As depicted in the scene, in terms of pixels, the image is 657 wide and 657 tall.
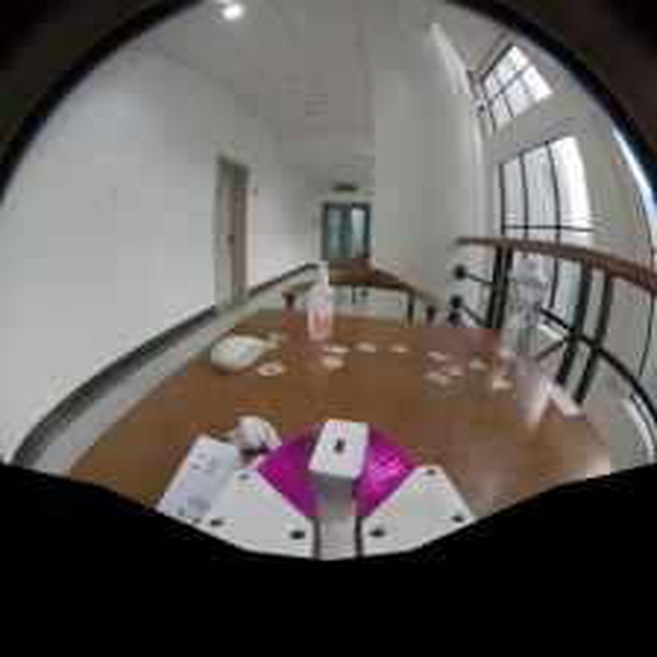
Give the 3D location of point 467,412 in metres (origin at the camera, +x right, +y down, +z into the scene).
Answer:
(0.180, 0.109, 0.284)

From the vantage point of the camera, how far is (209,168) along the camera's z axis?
229.9cm

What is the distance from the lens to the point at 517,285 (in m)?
0.365

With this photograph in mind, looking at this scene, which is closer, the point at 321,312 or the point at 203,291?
the point at 321,312

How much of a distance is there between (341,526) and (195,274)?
284.9cm

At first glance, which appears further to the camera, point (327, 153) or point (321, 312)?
point (327, 153)

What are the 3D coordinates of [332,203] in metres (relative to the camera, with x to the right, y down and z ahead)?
(0.112, -3.553, 6.777)

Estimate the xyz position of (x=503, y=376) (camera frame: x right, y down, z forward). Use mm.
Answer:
(302, 85, 364)

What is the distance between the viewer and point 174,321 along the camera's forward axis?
2.187 metres

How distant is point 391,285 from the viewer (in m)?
1.142

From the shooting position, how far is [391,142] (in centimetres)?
130.4

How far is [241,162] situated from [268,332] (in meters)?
3.590

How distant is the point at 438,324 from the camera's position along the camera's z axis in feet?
2.041

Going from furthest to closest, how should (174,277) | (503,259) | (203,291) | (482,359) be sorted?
(203,291) > (174,277) > (503,259) > (482,359)

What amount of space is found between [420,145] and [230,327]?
7.880 feet

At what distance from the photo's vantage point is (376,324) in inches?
23.57

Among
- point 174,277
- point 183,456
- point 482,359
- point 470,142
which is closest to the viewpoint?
point 183,456

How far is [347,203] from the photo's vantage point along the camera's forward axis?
6.705m

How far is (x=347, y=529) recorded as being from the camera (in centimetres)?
11.9

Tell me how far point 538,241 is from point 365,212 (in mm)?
6863

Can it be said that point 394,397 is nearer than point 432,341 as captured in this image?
Yes

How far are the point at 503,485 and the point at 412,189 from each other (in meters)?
1.546

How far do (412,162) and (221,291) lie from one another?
2.841 meters
